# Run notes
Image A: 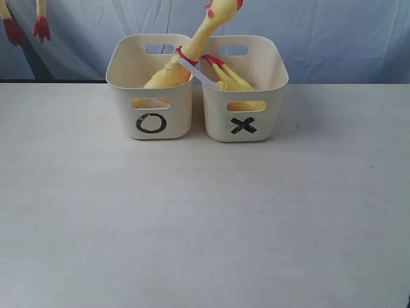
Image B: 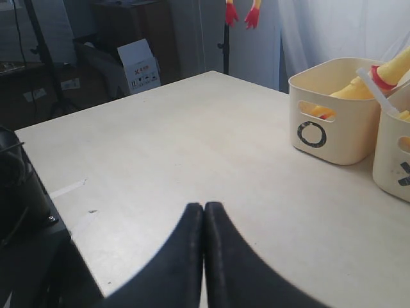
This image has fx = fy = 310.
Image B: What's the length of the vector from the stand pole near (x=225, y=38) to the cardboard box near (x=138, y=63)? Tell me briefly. roughly 73.0 centimeters
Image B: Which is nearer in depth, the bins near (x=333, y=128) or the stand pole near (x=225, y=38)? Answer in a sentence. The bins are the nearer one.
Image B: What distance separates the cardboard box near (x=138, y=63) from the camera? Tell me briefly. About 180.7 centimeters from the camera.
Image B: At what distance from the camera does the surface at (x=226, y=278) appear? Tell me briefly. 7.0 centimeters or so.
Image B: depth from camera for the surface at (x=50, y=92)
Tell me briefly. 187.4 centimeters from the camera.
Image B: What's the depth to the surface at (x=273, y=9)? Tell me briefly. Maybe 131.0 centimeters.
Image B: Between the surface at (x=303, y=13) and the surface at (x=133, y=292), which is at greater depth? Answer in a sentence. It would be the surface at (x=303, y=13).
